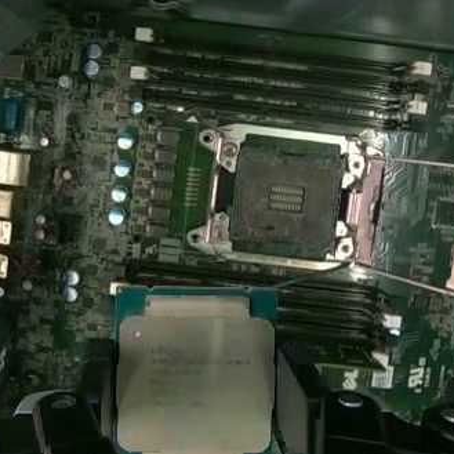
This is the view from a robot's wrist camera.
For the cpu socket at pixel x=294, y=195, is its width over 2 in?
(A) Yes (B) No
(A)

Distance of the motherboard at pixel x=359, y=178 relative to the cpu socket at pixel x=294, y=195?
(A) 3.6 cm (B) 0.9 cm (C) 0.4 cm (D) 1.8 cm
(A)

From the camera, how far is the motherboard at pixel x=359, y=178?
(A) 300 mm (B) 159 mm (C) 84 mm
(A)

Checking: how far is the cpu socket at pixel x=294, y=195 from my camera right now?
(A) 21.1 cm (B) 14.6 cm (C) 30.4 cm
(C)

